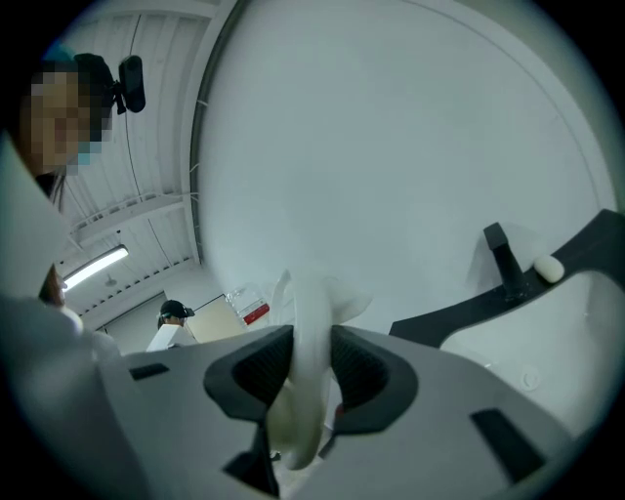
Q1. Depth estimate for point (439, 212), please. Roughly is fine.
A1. approximately 28 cm

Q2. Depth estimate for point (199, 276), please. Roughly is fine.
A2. approximately 249 cm

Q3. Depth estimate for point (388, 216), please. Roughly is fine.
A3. approximately 37 cm

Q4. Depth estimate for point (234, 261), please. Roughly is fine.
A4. approximately 128 cm

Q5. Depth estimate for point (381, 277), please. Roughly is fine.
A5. approximately 45 cm

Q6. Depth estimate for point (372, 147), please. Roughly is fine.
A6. approximately 32 cm

